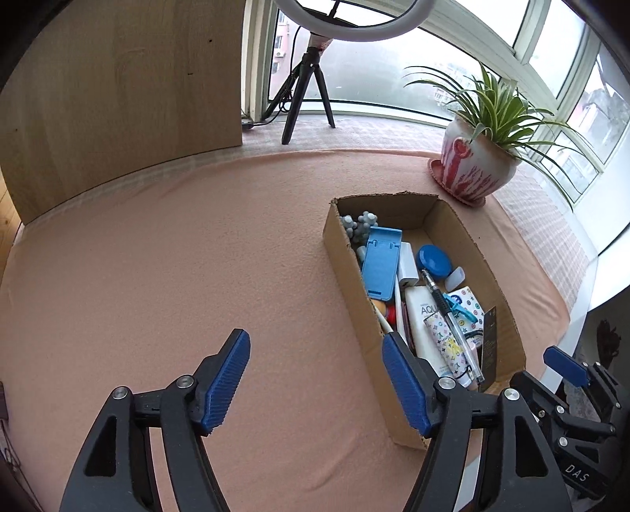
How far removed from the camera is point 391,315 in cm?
23.7

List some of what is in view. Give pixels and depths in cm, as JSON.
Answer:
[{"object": "peach felt worktop", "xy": [165, 268], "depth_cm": 24.3}]

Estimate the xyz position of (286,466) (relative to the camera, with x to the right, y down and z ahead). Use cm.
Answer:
(-2.6, 17.8, 16.3)

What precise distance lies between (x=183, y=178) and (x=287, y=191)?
17.2 cm

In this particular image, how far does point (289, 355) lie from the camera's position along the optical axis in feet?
0.73

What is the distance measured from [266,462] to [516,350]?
0.29 meters

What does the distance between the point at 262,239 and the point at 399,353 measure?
22.8cm

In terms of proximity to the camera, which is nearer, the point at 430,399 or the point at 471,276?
the point at 430,399

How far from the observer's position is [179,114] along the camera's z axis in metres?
0.29

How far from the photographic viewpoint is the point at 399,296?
235 mm

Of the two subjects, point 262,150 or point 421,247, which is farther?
point 262,150

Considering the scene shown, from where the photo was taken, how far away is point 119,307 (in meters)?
0.21

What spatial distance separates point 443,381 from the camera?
0.07m

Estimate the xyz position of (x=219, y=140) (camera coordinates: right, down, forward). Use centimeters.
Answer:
(-17.1, -22.8, 36.2)

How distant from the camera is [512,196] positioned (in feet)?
1.70

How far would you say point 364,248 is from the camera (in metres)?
0.27

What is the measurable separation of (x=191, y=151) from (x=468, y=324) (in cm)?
49.3

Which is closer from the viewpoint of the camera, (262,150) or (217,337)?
(217,337)
